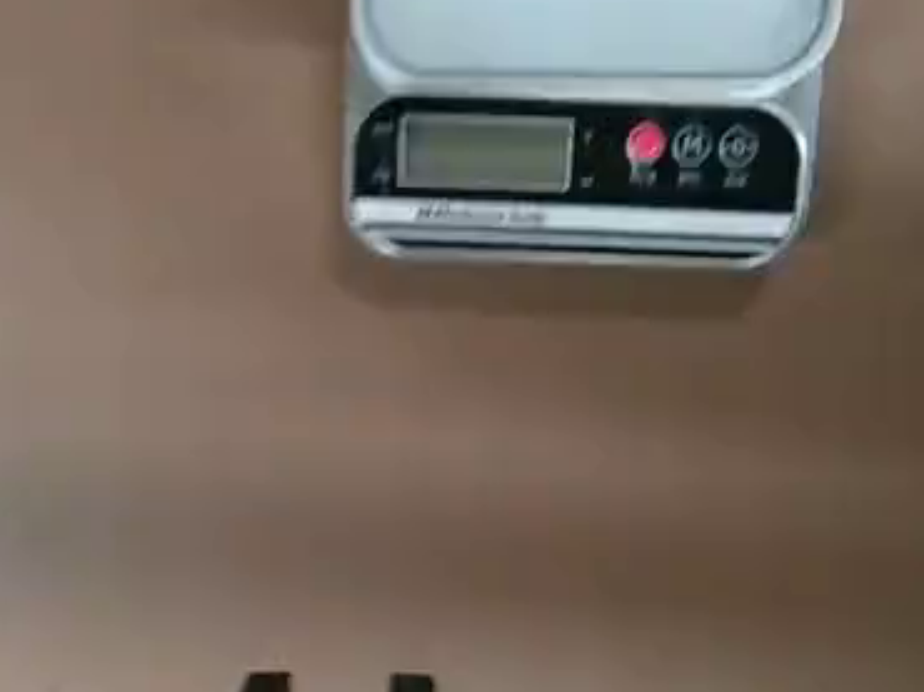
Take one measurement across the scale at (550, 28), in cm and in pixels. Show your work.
True size ≈ 14.2 cm
Opposite edges: (354, 26), (836, 31)
Size in pixels = sqrt((836 - 354)^2 + (31 - 26)^2) = 482 px
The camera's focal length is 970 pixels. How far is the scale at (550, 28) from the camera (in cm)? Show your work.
Depth = focal length * true size / size in pixels = 970 * 14.2 / 482 = 28.6 cm
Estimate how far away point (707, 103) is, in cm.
30.3
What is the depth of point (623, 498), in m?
0.35
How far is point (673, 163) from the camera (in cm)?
30.8
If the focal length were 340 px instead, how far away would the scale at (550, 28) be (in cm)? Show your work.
Depth = focal length * true size / size in pixels = 340 * 14.2 / 482 = 10.0 cm
